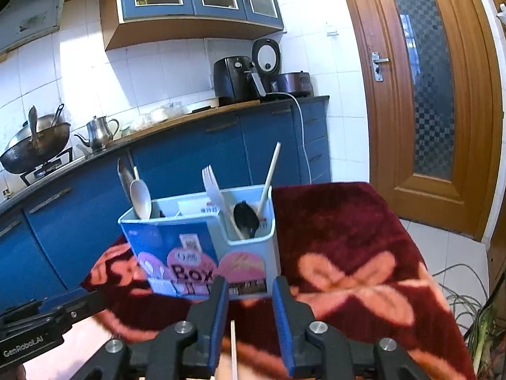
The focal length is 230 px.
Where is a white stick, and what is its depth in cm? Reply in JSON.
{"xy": [276, 154], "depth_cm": 24.8}
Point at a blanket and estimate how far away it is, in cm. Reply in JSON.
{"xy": [350, 261], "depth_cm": 30.0}
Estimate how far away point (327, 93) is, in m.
1.280
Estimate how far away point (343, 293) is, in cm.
24.7
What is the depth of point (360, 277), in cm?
28.1
